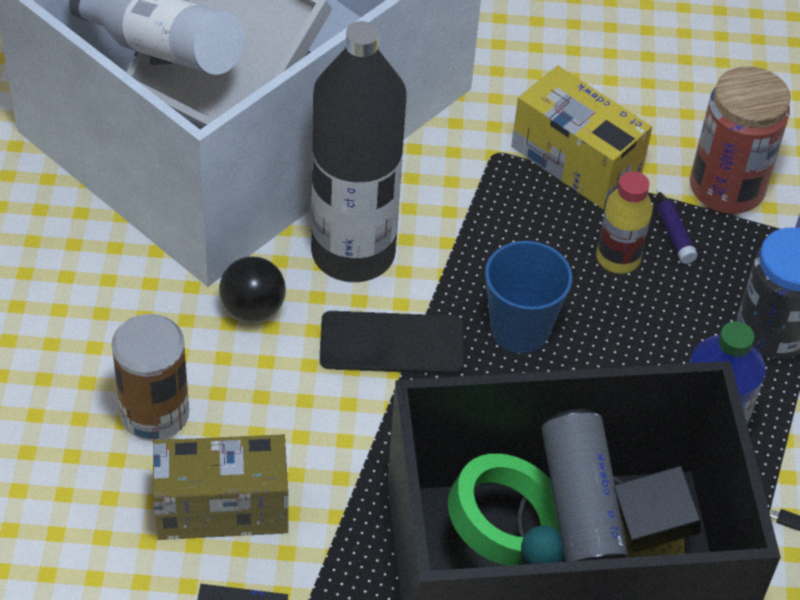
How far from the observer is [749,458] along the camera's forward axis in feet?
5.323

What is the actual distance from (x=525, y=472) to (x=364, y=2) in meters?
0.674

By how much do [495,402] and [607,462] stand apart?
0.394 ft

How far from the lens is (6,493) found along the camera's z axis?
1.766 meters

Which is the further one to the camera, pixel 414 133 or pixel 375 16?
pixel 414 133

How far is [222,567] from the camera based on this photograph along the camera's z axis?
1.729m

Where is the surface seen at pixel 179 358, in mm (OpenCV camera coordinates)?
(-201, 53, 1728)

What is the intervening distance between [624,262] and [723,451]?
0.314 metres

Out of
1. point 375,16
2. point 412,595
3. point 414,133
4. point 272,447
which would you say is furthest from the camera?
point 414,133

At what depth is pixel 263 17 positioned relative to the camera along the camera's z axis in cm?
191.1

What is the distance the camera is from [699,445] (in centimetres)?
177.4

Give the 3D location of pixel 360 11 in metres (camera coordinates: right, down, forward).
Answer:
(-0.045, -0.329, 2.162)

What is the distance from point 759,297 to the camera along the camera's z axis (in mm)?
1841

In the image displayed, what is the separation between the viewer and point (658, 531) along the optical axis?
5.231ft

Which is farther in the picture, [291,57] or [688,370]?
[291,57]

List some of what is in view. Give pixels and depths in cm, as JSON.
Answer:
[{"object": "ball", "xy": [252, 289], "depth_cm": 185.0}, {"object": "marker", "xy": [675, 229], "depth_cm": 197.6}]

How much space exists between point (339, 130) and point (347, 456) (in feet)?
1.018

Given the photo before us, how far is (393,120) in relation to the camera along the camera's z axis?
1765mm
